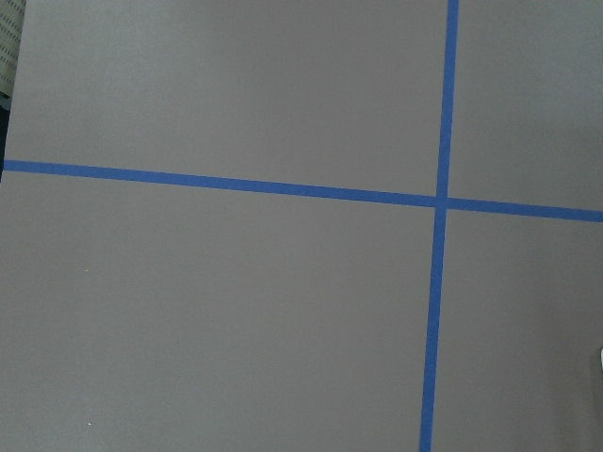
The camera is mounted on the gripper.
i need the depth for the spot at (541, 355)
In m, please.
0.373 m

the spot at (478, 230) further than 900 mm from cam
no

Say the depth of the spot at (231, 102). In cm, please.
39.3 cm

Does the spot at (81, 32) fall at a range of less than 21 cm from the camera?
no

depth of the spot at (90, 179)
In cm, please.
38.8 cm

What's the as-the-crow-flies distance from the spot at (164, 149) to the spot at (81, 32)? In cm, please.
13.5 cm

